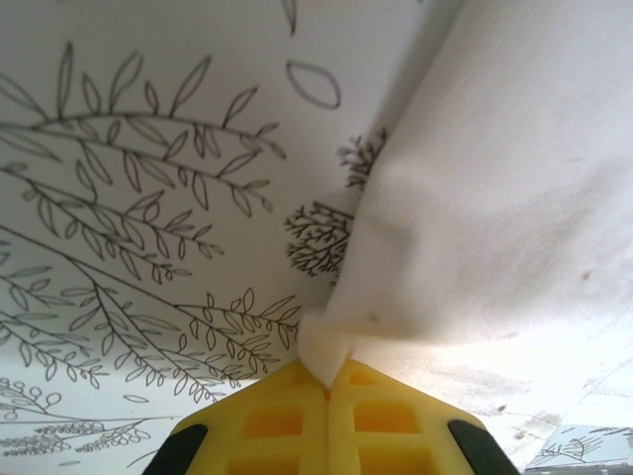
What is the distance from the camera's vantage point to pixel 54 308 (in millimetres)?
71

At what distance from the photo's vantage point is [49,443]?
98 millimetres

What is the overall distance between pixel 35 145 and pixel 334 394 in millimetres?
63

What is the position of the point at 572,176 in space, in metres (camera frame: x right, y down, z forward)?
(0.044, -0.011, 0.067)

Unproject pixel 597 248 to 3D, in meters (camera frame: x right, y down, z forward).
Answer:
(0.056, 0.002, 0.077)

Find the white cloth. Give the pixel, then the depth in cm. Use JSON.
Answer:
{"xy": [495, 178], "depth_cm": 6.6}

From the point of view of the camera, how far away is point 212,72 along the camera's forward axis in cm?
5.1

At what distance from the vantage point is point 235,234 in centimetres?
6.8

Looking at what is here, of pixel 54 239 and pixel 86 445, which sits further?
pixel 86 445

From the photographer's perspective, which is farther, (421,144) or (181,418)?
(181,418)

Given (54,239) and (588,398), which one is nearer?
(54,239)

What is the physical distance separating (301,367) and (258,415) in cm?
1.7

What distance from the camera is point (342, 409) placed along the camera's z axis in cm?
6.7

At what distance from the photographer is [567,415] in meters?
0.132

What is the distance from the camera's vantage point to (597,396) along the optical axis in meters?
0.126

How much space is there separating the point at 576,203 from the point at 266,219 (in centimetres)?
5.7

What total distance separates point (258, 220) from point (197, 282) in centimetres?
1.8

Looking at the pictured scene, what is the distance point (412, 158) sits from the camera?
62mm
